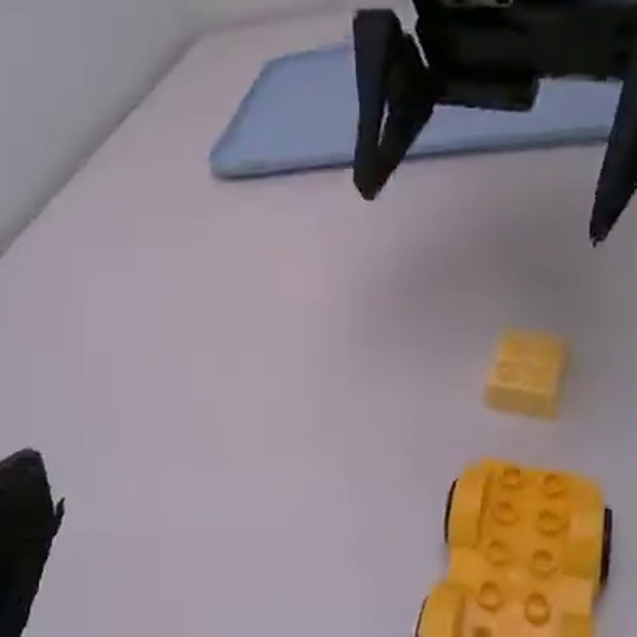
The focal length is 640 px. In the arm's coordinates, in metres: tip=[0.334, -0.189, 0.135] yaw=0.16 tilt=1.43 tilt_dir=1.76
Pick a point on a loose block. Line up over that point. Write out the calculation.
Loose block: at (527, 371)
Spot straight below the gripper: below the picture
Error right in the picture ≈ 0.045 m
Error up in the picture ≈ 0.164 m
Picture right, in the arm's axes = (cos(yaw), sin(yaw)) = (cos(0.16), sin(0.16)) = (0.987, 0.159)
Picture up, in the arm's axes = (-sin(yaw), cos(yaw)) = (-0.159, 0.987)
Move = error right × picture right + error up × picture up = 0.045 × (0.987, 0.159) + 0.164 × (-0.159, 0.987) = (0.018, 0.169) m
New position = tip + move = (0.334, -0.189) + (0.018, 0.169) = (0.352, -0.020) m
Distance to move = √(0.018² + 0.169²) = 0.170 m
Lined up to begin with (within 0.02 m)? 0.170 ≥ 0.02, so no
